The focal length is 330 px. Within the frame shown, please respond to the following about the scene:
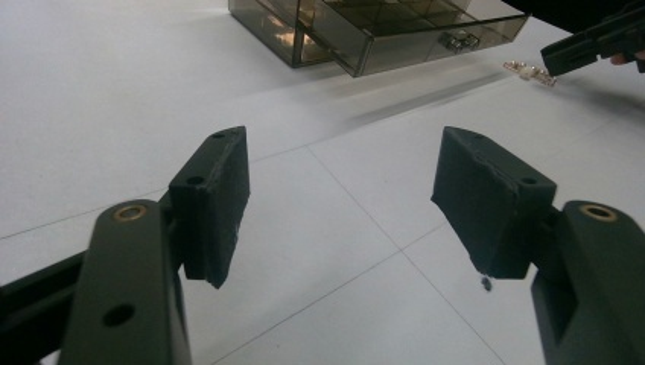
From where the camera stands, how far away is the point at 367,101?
0.27m

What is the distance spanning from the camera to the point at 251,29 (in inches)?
12.70

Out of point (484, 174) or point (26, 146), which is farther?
point (26, 146)

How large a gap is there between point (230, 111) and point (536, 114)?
275 mm

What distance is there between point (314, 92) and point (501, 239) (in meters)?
0.21

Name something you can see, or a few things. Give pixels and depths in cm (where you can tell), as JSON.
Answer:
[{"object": "box", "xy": [365, 26]}, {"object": "brooch", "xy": [530, 72], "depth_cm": 36.1}]

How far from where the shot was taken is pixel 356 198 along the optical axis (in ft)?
0.63

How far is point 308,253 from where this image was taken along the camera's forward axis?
0.16 m

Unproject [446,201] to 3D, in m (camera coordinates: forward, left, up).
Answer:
(0.108, -0.041, -0.006)

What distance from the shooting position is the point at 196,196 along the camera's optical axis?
0.07 meters

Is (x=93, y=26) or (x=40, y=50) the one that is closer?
(x=40, y=50)

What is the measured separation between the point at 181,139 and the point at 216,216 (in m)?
0.14

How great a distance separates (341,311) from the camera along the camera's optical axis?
142 millimetres

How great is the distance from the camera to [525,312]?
6.16 inches

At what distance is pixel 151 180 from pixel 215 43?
178 millimetres

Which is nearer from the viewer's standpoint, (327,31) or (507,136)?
(327,31)

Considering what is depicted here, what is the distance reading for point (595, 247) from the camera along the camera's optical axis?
0.06 m

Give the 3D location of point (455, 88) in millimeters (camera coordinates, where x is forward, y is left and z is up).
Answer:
(315, -129, 89)
